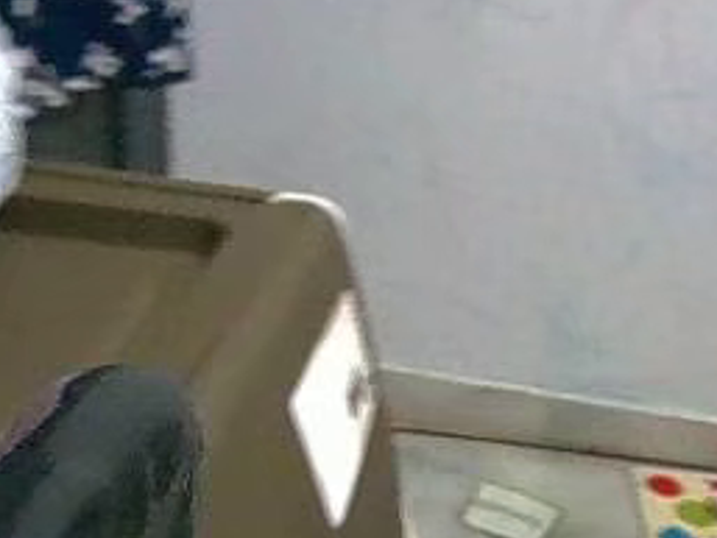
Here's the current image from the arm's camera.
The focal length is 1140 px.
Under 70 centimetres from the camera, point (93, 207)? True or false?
True
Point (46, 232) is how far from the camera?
Close to 43.4 centimetres.
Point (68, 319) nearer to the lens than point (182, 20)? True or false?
True
